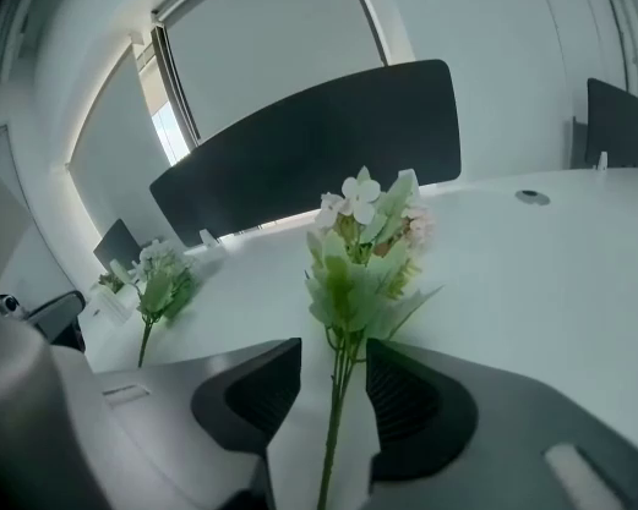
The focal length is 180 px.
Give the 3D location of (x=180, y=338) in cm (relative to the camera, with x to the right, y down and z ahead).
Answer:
(-21.1, 12.6, 23.6)

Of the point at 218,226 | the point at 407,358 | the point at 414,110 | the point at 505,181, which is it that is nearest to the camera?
the point at 407,358

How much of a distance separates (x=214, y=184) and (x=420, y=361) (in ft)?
1.606

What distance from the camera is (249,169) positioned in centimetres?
36.3

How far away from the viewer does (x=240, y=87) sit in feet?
1.477

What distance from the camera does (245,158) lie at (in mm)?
349

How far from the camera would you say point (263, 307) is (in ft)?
0.758

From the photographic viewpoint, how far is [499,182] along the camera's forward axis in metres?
0.270

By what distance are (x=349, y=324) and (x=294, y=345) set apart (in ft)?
0.146

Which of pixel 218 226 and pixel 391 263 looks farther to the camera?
pixel 218 226

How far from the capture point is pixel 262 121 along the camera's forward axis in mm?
299

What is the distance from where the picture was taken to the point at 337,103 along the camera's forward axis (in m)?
0.260

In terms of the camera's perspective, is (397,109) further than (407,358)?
Yes

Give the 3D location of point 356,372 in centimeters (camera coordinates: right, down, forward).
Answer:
(2.7, 8.9, 12.4)

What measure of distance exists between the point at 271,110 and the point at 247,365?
15.05 inches

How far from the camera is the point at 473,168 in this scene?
33.5 centimetres

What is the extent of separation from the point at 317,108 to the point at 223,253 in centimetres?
38.4

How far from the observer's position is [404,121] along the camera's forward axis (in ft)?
0.839

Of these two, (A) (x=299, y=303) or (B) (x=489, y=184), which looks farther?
(B) (x=489, y=184)

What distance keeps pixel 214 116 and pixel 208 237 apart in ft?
1.414

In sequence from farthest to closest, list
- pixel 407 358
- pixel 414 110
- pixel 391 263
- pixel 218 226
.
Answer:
pixel 218 226
pixel 414 110
pixel 391 263
pixel 407 358

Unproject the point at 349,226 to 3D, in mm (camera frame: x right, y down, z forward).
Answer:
(24, -22, 140)

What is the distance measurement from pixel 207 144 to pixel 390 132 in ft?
1.237
